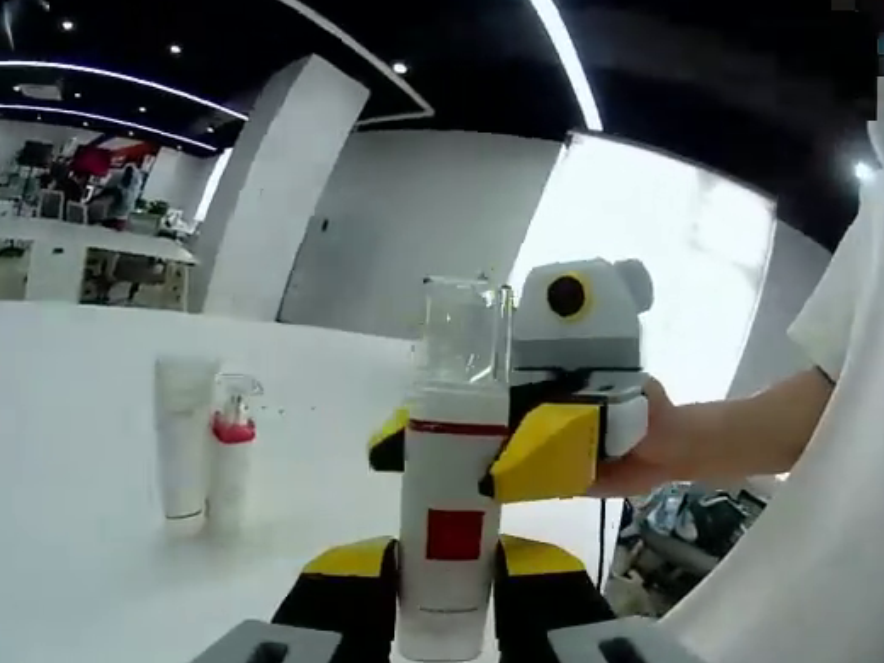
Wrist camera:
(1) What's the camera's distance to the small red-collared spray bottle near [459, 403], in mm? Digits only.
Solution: 91
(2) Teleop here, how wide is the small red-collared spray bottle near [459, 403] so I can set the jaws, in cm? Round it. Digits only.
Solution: 2
